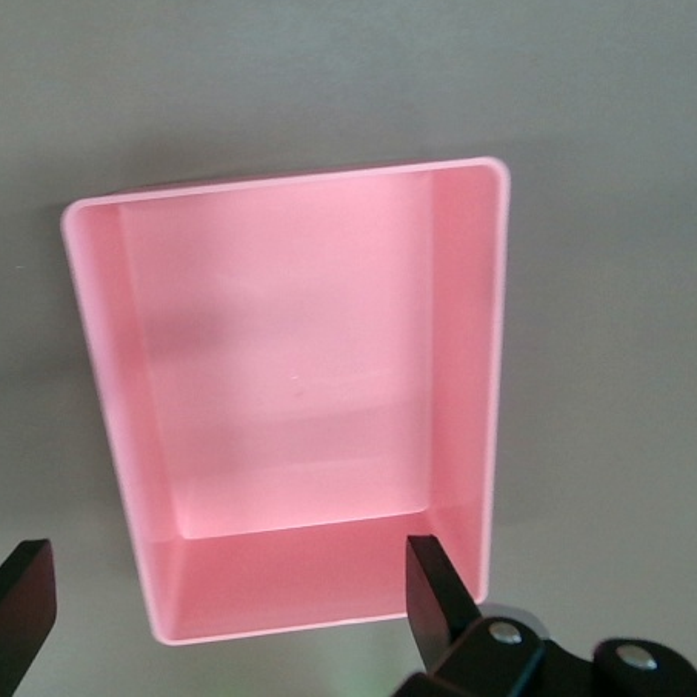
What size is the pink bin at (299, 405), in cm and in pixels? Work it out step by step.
Physical span ≈ 32.0 cm
Opposite edges: (282, 179), (335, 624)
Span in the image = √((335 - 282)² + (624 - 179)²) = 448 px
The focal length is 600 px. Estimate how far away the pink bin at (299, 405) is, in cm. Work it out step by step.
Depth = focal length × physical span / span in the image = 600 × 32.0 / 448 = 42.9 cm
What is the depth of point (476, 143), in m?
0.408
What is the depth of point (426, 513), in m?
0.516
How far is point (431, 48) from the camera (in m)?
0.384
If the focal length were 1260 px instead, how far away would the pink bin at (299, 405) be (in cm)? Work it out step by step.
Depth = focal length × physical span / span in the image = 1260 × 32.0 / 448 = 90.0 cm
